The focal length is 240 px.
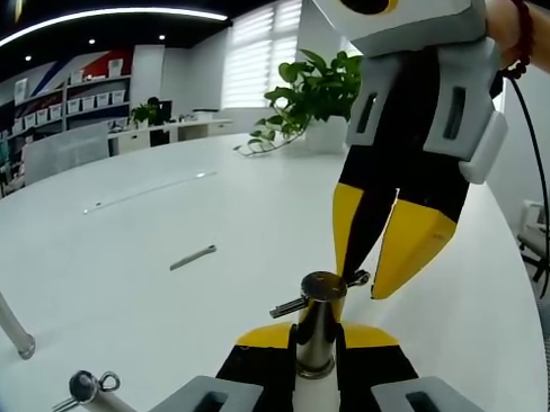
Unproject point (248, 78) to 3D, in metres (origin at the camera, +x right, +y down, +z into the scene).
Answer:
(-0.491, -2.050, 3.444)

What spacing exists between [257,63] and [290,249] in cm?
378.4

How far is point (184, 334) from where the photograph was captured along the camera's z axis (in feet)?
0.438

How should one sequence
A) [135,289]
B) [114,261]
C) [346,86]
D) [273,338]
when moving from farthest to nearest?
[346,86], [114,261], [135,289], [273,338]

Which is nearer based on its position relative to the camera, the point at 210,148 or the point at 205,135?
the point at 210,148

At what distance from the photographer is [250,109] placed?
137.19 inches

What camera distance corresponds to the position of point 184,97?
482.6 cm

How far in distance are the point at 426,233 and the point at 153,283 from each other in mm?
199

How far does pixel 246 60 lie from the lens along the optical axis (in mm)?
3401

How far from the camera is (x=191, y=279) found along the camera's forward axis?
186 millimetres

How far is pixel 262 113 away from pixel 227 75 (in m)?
1.289

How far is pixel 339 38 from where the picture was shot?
217.9cm

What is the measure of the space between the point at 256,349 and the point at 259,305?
0.284 ft

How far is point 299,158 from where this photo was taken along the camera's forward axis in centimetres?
66.6

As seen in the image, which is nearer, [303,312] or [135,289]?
[303,312]

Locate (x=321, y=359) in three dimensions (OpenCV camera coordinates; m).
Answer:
(0.022, 0.080, 0.103)

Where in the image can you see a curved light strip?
(105, 12)

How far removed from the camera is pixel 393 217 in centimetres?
8.6
